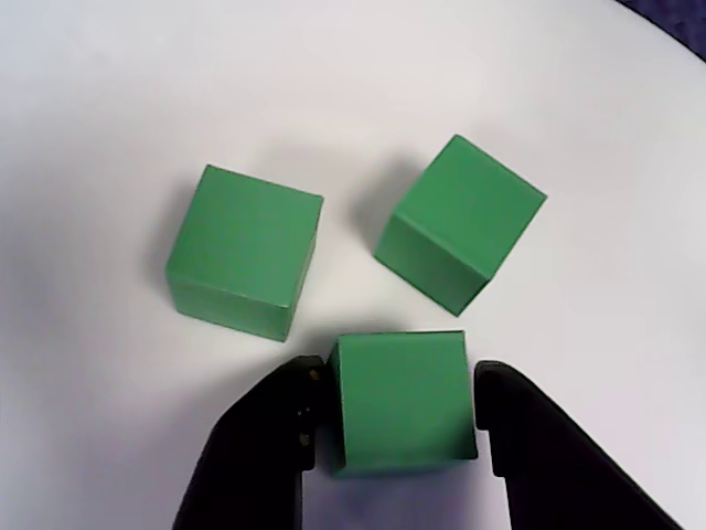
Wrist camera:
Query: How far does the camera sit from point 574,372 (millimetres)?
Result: 133 mm.
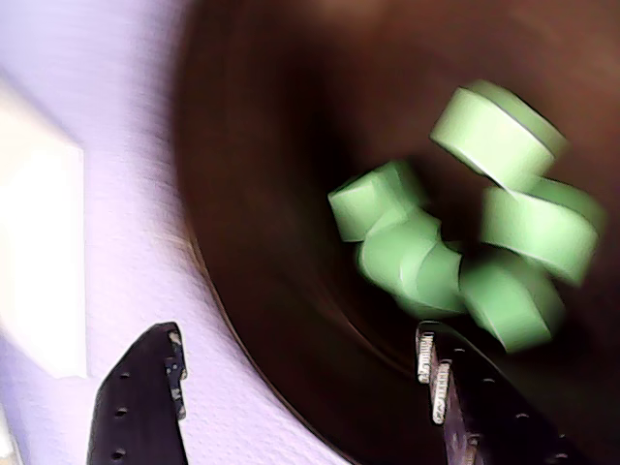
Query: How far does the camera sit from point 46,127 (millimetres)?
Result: 302 mm.
